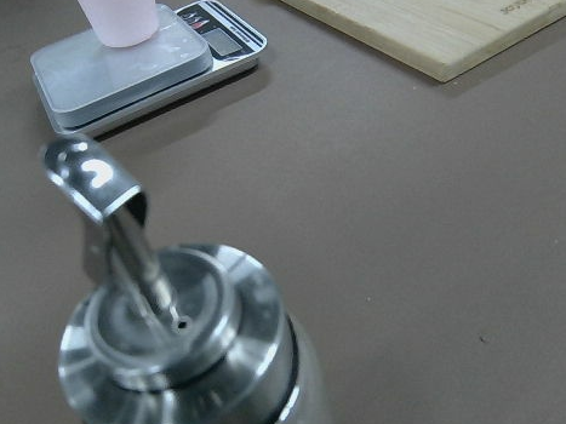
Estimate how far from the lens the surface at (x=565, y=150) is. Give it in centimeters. 37.4 cm
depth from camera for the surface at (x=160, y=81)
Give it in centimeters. 47.1 cm
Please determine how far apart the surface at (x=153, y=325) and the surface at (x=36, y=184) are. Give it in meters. 0.382 m
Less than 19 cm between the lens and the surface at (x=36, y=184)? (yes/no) no
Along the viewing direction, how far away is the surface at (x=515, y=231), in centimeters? 33.3 cm
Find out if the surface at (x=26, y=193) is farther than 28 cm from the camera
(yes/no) yes
